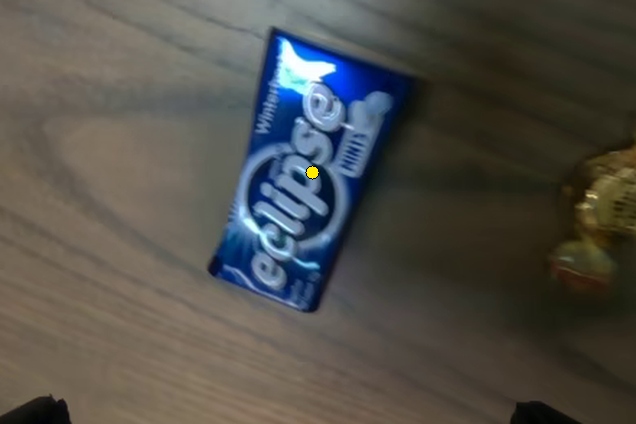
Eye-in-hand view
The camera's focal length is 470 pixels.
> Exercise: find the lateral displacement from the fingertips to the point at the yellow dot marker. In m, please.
Right: 0.004 metres.
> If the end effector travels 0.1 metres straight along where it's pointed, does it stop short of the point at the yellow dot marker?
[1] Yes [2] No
2
